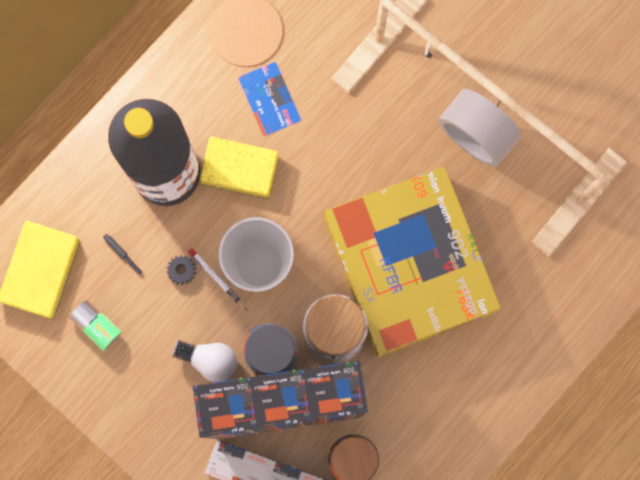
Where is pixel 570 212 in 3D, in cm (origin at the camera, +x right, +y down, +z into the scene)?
(32.1, -3.5, 194.6)

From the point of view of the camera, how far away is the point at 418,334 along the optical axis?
1.87m

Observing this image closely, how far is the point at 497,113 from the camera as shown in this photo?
1847mm

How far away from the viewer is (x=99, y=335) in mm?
1903

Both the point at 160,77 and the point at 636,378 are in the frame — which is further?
the point at 636,378

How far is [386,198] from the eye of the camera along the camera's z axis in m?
1.90

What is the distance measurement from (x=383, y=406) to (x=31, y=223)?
502 millimetres

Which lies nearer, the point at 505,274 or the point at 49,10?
the point at 505,274

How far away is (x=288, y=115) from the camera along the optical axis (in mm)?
1974

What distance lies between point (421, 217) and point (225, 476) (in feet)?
1.32

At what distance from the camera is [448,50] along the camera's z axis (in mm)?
1795

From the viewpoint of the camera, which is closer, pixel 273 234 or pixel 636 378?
pixel 273 234

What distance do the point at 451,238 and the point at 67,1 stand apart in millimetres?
794

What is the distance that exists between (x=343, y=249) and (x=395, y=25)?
0.31 m

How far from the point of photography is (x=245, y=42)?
6.508ft

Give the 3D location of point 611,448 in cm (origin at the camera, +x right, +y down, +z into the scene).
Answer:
(48.3, 34.5, 251.6)

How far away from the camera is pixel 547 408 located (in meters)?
1.92
